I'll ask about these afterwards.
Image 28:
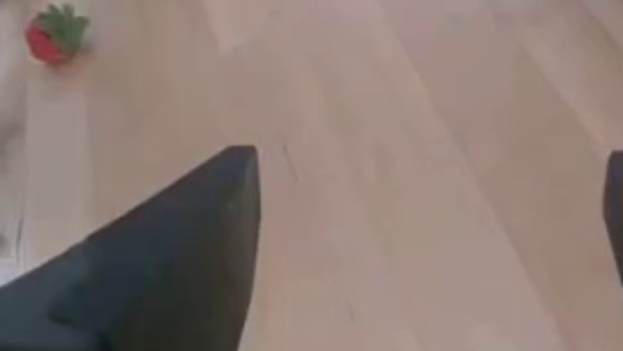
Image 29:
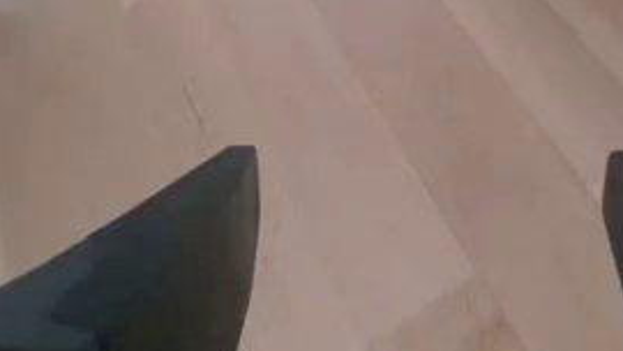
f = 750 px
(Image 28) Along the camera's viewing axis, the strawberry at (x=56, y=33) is 49.4 centimetres out.
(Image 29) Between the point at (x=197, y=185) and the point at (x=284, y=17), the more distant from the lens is the point at (x=284, y=17).
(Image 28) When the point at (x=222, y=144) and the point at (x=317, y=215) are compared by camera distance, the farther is the point at (x=222, y=144).
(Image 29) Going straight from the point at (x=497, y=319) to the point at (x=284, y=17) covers 17.8 centimetres.
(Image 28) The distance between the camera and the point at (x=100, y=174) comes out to 43.0 centimetres.
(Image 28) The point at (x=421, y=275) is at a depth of 29.9 centimetres.
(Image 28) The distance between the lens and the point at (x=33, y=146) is 47.6 centimetres.
